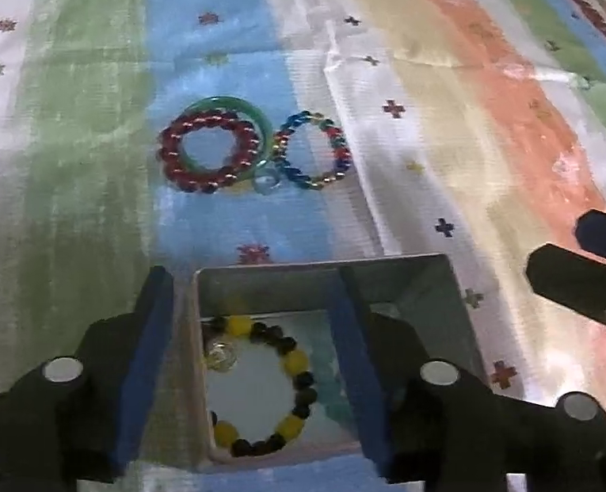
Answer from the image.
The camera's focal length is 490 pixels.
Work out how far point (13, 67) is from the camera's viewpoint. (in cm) 31.7 cm
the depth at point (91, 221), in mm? 282 mm
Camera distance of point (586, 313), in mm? 138 mm
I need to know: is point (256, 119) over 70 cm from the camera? no
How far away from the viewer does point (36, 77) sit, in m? 0.320 m
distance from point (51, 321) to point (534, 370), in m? 0.310 m
